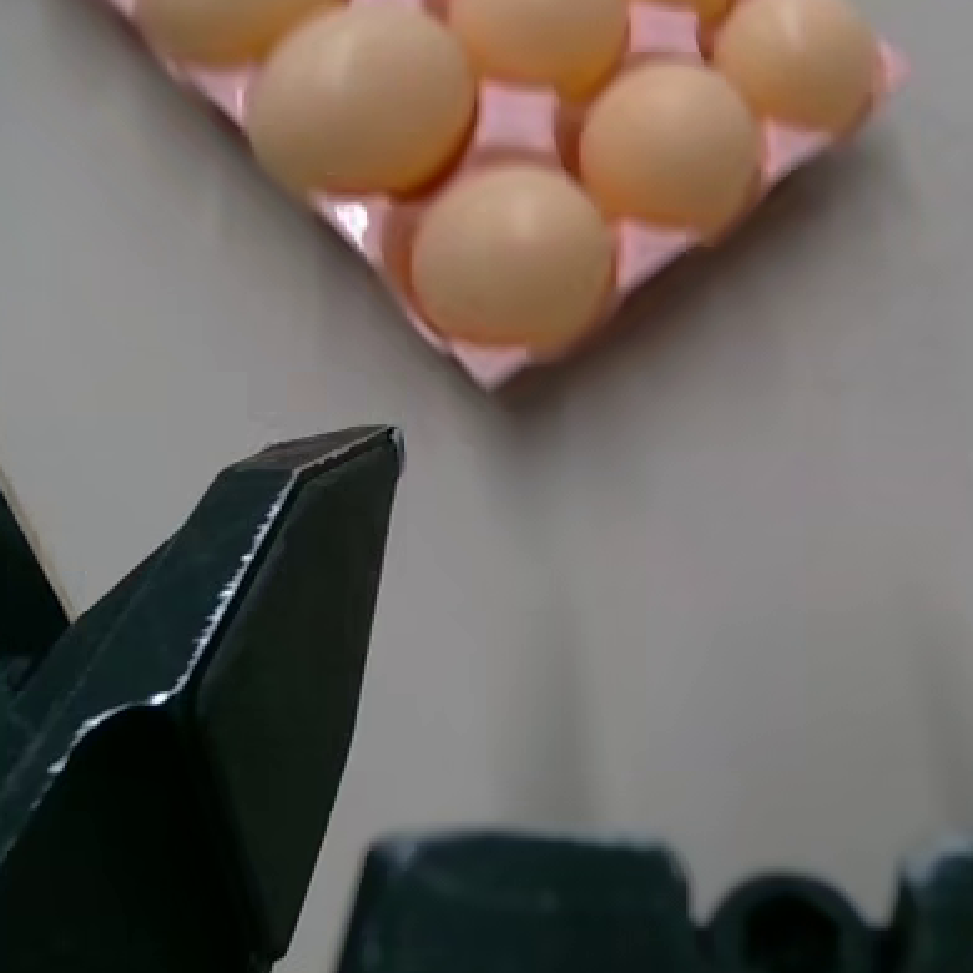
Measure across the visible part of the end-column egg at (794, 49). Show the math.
Actual size ~ 3.8 cm
Edge pixels: (747, 2), (860, 115)
Size in the image = sqrt((860 - 747)**2 + (115 - 2)**2) = 160 px
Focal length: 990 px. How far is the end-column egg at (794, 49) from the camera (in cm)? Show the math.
Distance = focal length * actual size / size in the image = 990 * 3.8 / 160 = 23.5 cm
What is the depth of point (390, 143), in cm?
20.8
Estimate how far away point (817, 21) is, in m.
0.233
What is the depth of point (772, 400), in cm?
21.7
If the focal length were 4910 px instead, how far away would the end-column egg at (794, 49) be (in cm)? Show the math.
Distance = focal length * actual size / size in the image = 4910 * 3.8 / 160 = 116.6 cm
